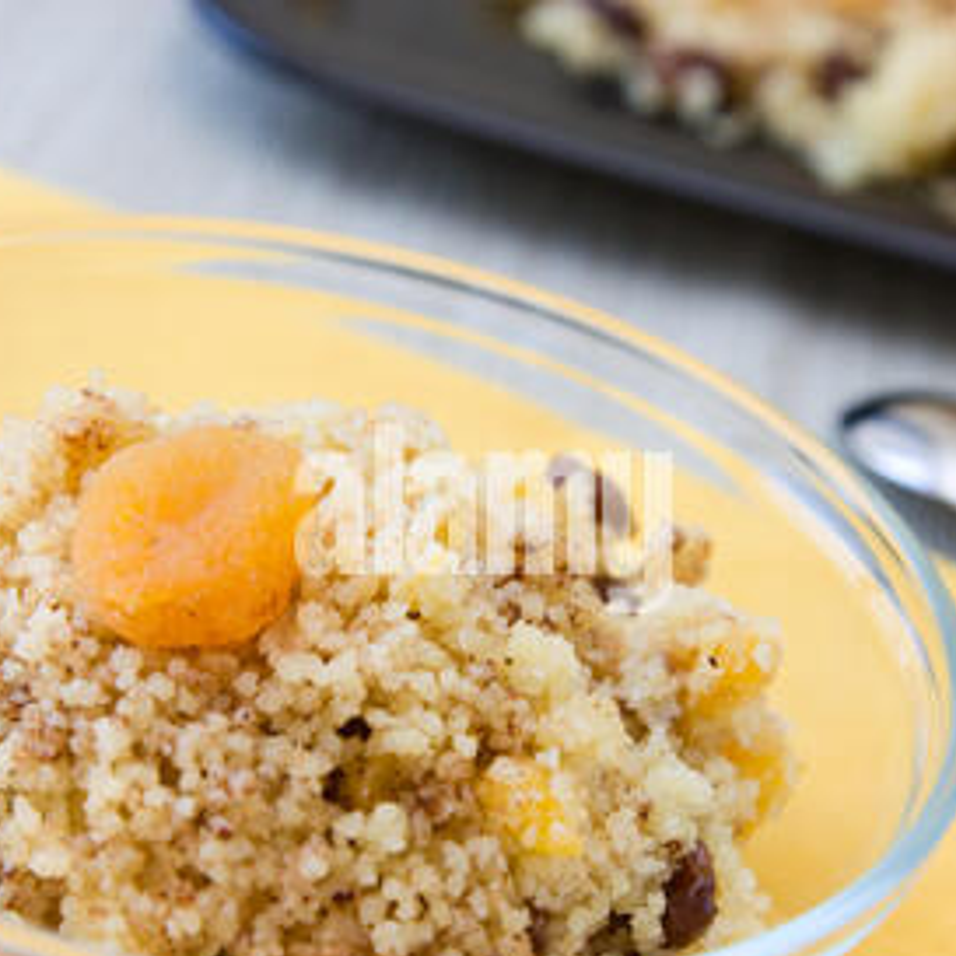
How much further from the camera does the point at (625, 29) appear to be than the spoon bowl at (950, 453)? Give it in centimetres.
The extra depth of the point at (625, 29) over the spoon bowl at (950, 453) is 10.7 cm.
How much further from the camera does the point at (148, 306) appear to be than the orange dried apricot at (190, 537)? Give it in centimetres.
The extra depth of the point at (148, 306) over the orange dried apricot at (190, 537) is 8.2 cm.
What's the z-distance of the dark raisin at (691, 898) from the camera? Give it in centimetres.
The dark raisin at (691, 898) sits 34.4 cm from the camera.
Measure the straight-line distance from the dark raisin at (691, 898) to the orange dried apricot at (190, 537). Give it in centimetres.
distance from the dark raisin at (691, 898) to the orange dried apricot at (190, 537) is roughly 7.1 cm
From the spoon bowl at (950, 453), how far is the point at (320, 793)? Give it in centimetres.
The vector from the spoon bowl at (950, 453) to the point at (320, 793) has a length of 19.7 cm.
